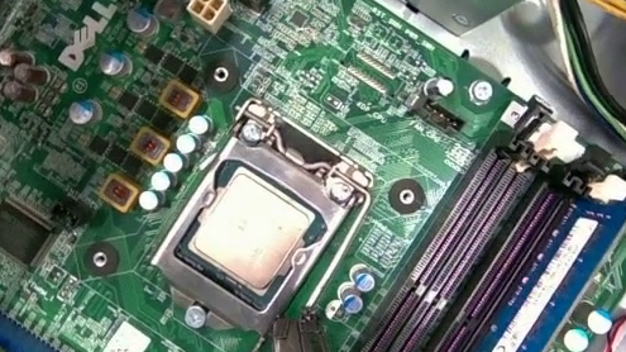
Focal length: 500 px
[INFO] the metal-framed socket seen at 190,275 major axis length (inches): 2.7
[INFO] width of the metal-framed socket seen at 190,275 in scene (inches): 1.8
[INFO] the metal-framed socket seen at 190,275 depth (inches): 6.6
